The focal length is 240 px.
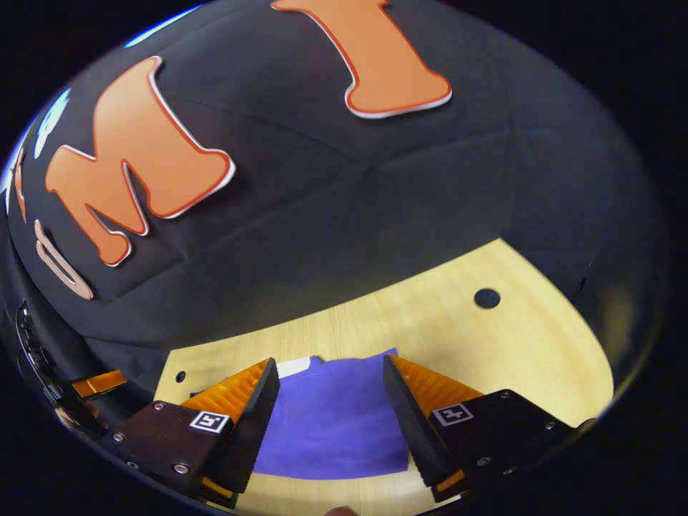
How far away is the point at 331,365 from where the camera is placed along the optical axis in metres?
0.378

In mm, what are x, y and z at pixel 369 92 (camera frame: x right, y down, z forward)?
(37, -224, 207)

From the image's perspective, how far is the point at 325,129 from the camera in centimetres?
23.6

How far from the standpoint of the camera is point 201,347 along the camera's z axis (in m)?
0.557

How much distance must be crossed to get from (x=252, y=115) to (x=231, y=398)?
0.293m

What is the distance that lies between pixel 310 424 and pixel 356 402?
0.294 ft

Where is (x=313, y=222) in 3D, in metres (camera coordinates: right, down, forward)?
(-0.044, -0.059, 0.334)

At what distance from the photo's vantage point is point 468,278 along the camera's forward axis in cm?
44.6

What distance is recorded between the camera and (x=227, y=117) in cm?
19.3

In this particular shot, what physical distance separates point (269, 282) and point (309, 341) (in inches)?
6.94

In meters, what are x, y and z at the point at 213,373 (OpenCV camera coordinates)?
(-0.331, 0.338, 0.455)

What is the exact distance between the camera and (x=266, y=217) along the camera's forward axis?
12.10 inches

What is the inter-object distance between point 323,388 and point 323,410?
4.6cm

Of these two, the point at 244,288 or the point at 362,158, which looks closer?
the point at 362,158

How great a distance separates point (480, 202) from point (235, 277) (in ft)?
1.582

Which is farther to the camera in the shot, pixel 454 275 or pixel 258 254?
pixel 454 275

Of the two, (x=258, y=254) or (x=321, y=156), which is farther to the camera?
(x=258, y=254)

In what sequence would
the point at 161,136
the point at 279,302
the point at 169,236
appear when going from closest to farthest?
1. the point at 161,136
2. the point at 169,236
3. the point at 279,302

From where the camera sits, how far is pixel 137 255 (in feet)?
0.932

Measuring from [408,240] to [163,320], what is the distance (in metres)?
0.612

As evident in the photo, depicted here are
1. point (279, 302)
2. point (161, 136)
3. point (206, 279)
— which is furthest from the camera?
point (279, 302)

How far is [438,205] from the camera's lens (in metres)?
0.361

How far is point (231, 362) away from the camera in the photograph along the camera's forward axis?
47.5 centimetres
